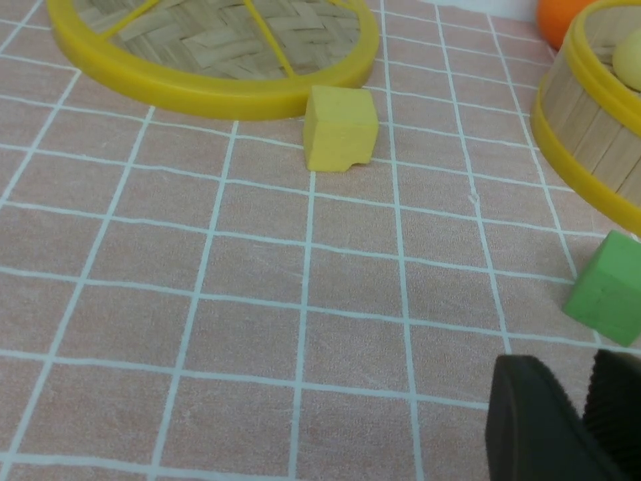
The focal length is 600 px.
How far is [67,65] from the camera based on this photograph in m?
0.40

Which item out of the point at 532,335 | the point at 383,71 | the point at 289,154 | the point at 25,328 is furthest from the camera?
the point at 383,71

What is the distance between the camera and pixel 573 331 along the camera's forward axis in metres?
0.31

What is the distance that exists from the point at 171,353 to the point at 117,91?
0.656 feet

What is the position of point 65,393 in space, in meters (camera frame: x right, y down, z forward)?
(-0.099, 0.059, 0.237)

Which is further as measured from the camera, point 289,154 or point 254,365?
point 289,154

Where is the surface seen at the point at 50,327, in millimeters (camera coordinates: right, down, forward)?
(-113, 37, 257)

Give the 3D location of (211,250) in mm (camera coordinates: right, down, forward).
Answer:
(-55, 5, 307)

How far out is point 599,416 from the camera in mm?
109

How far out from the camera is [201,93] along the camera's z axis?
0.37m

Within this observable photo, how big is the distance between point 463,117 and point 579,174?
9.3cm

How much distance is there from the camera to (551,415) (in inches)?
3.67

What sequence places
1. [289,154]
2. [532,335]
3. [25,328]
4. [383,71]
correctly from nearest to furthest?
[25,328] < [532,335] < [289,154] < [383,71]

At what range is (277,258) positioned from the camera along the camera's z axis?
312 millimetres

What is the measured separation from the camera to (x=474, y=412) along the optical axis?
10.62 inches

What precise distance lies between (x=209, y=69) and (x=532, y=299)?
0.795 ft

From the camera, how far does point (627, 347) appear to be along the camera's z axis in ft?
1.03

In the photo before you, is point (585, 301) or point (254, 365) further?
point (585, 301)

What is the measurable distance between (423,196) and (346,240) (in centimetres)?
6.9

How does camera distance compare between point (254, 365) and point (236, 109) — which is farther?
point (236, 109)

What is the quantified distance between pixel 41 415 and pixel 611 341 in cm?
27.1

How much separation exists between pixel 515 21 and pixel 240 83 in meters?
0.33

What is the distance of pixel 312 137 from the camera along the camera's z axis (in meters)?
0.35
